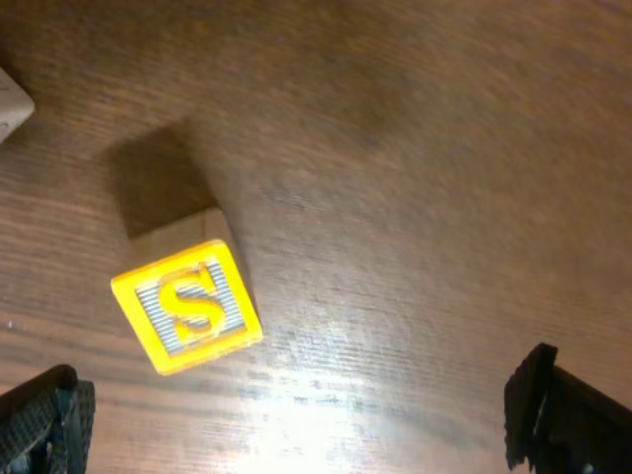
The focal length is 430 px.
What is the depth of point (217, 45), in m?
0.12
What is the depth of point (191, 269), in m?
0.11
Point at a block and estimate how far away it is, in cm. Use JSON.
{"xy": [182, 295], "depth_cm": 11.3}
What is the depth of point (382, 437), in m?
0.18
